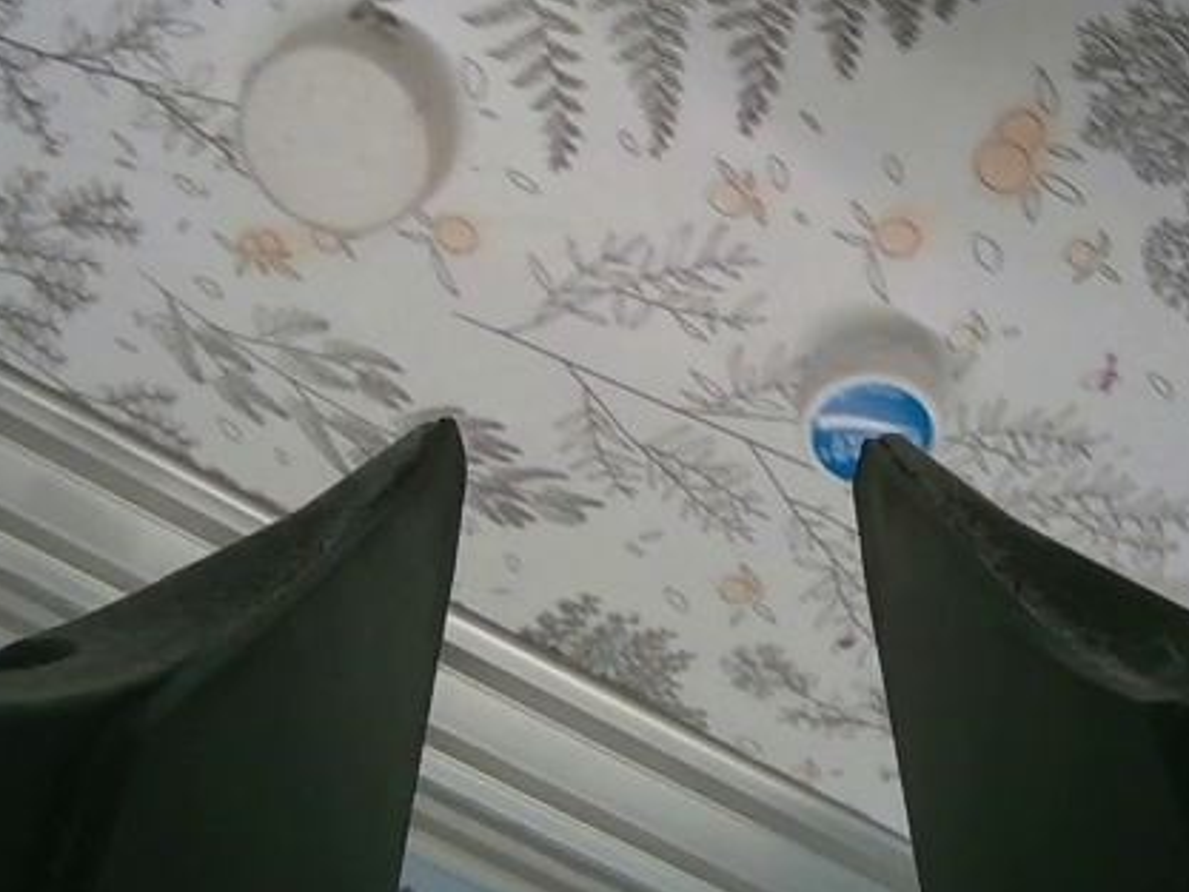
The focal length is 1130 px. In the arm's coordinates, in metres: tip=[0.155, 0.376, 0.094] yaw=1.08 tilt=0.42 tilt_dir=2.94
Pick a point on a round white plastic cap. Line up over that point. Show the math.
Round white plastic cap: at (352, 123)
Going straight down, the gripper lands at: (712, 215)
Error right in the picture ≈ -0.065 m
Error up in the picture ≈ 0.021 m
Picture right, in the arm's axes = (cos(yaw), sin(yaw)) = (cos(1.08), sin(1.08)) = (0.471, 0.882)
Picture up, in the arm's axes = (-sin(yaw), cos(yaw)) = (-0.882, 0.471)
Move = error right · picture right + error up · picture up = -0.065 · (0.471, 0.882) + 0.021 · (-0.882, 0.471) = (-0.049, -0.047) m
Target = tip + move = (0.155, 0.376) + (-0.049, -0.047) = (0.106, 0.329) m
Length of the move = √((-0.049)² + (-0.047)²) = 0.068 m
Lined up before the move (within 0.02 m)? 0.068 ≥ 0.02, so no
